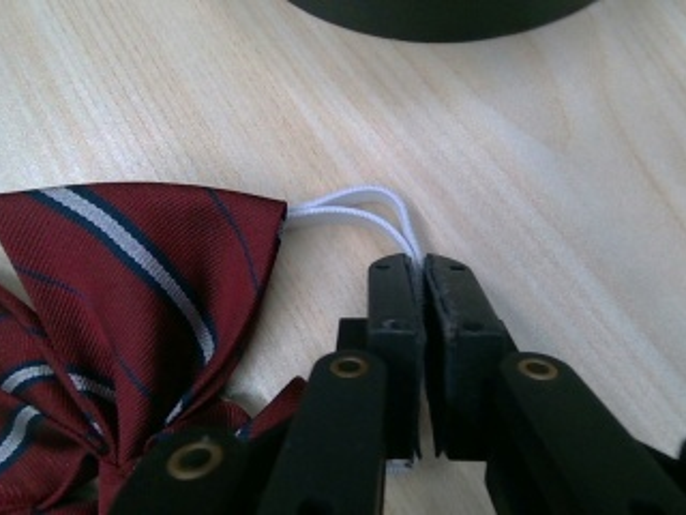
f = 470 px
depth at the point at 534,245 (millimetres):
112
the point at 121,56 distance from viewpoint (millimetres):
132
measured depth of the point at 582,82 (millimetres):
119
